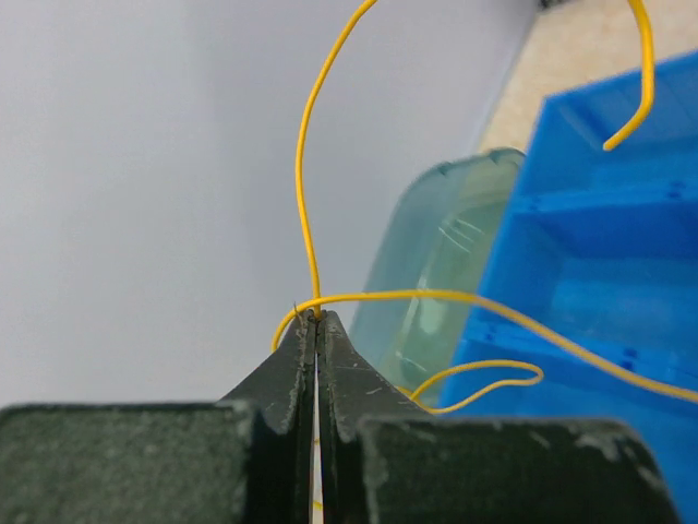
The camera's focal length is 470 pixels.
<question>How far into the scene is the spot at pixel x=456, y=403, counting from the camera in metres? A rough figure will do.</question>
<answer>0.50</answer>
<question>Looking at this photo, what's the depth of the spot at pixel x=377, y=80 in metres? A rough figure will do.</question>
<answer>0.76</answer>
<question>Please determine whether the spot at pixel x=444, y=259 is closer to the camera than the spot at pixel x=193, y=167. True or false?</question>
<answer>false</answer>
<question>What's the range from the camera to the spot at pixel x=652, y=210 in metres? A rough figure will do.</question>
<answer>0.43</answer>
<question>Can you measure the spot at pixel x=377, y=80 to the spot at pixel x=456, y=403 in metres? A rough figure will do.</question>
<answer>0.51</answer>
